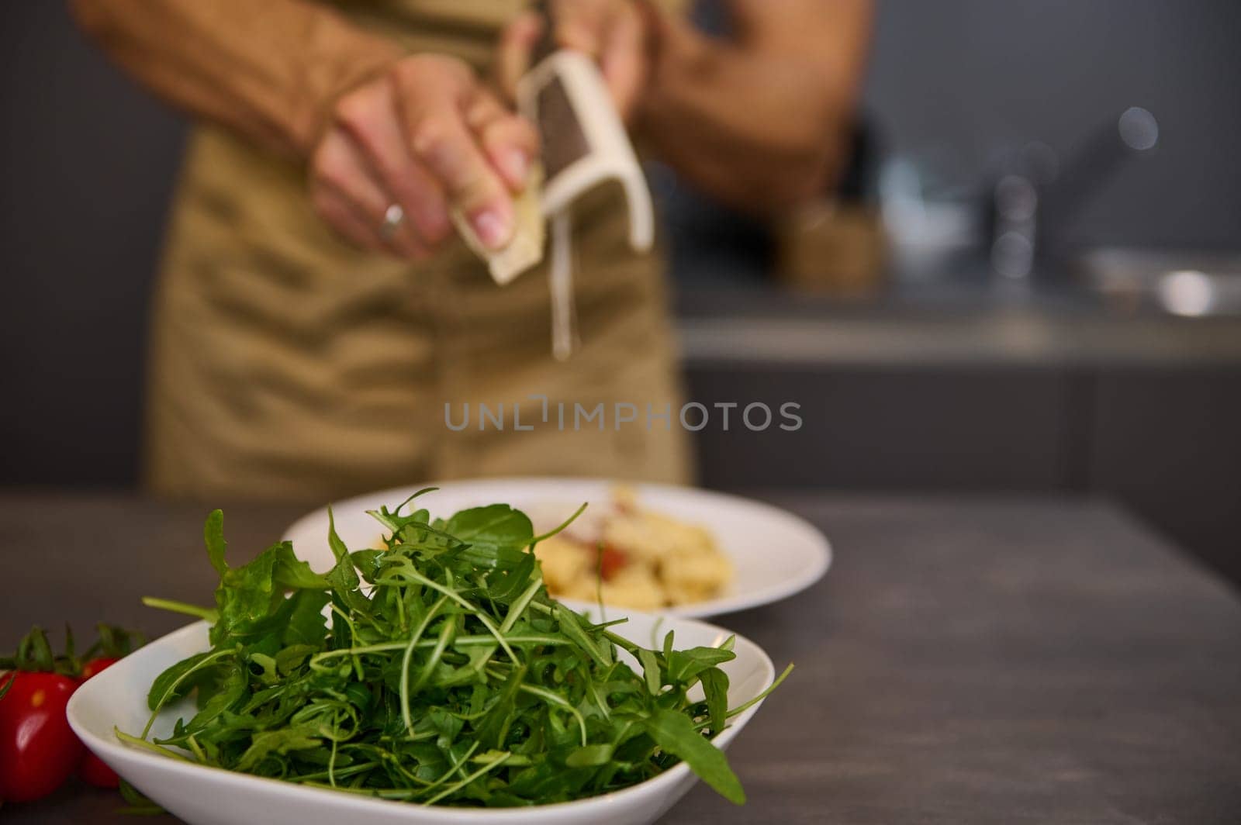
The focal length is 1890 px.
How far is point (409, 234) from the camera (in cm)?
95.2
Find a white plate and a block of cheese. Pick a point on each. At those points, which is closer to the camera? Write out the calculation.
White plate: at (731, 520), depth ≈ 97.7 cm
Block of cheese: at (520, 239), depth ≈ 88.4 cm
Comparison: 88.4 < 97.7
Closer: block of cheese
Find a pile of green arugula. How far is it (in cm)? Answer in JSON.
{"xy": [434, 675], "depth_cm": 63.7}
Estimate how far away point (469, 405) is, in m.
1.221
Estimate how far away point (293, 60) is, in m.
1.023
